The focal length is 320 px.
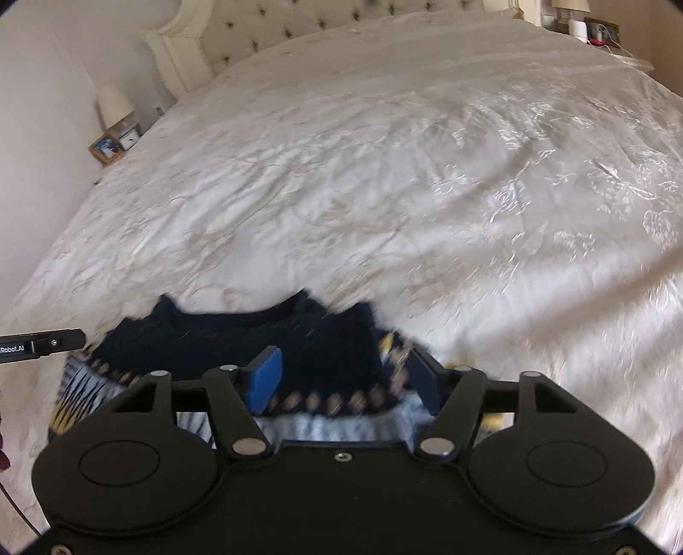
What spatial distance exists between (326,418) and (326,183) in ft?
0.914

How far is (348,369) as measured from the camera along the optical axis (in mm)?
207

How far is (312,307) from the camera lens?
0.248m

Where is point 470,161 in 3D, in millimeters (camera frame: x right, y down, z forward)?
(145, -140, 331)

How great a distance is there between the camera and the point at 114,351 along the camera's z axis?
0.269m

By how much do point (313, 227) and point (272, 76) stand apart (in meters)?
0.845

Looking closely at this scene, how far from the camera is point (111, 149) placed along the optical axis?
1.277 metres

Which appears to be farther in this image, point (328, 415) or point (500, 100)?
point (500, 100)

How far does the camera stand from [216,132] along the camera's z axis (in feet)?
2.225

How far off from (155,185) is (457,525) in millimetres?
727

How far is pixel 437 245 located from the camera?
10.43 inches

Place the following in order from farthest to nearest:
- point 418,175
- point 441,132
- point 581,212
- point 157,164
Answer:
point 157,164 > point 441,132 > point 418,175 > point 581,212

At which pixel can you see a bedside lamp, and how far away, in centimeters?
[115, 104], 115.9 centimeters

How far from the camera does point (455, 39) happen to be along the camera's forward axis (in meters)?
0.677

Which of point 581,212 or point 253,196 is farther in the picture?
point 253,196

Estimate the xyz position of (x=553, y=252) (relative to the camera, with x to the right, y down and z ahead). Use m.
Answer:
(0.173, -0.024, 0.222)

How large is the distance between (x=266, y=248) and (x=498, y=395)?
285 mm

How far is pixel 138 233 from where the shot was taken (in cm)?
45.6
